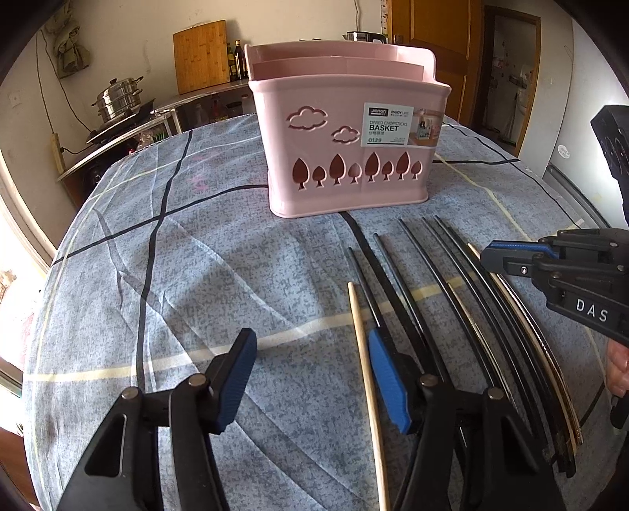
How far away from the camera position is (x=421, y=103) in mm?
127

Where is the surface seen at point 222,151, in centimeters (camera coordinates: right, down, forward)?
(-11.9, -16.0, 28.3)

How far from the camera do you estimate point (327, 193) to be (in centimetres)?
18.3

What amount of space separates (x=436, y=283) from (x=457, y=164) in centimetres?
20.3

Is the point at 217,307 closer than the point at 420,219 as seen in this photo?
Yes

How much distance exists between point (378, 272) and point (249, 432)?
11.8cm

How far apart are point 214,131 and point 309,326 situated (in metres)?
0.39

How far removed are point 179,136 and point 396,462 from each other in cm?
52.9

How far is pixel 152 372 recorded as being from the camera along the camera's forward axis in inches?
4.32

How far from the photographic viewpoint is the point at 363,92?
11.9 cm

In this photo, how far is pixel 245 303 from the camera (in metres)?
0.14

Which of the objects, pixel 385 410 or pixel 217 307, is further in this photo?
pixel 217 307

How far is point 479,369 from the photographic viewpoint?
4.07 inches

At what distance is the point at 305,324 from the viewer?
0.424 ft

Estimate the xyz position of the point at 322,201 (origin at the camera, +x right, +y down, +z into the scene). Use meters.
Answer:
(0.009, -0.054, 0.187)

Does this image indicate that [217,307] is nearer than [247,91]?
Yes

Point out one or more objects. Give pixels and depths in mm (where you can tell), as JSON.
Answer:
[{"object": "steel pot", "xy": [118, 98]}, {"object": "pink divided chopstick basket", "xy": [346, 157], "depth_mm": 159}, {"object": "pale wooden chopstick", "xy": [364, 354], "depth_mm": 115}, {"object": "cutting board", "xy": [201, 59]}]

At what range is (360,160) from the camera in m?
0.16
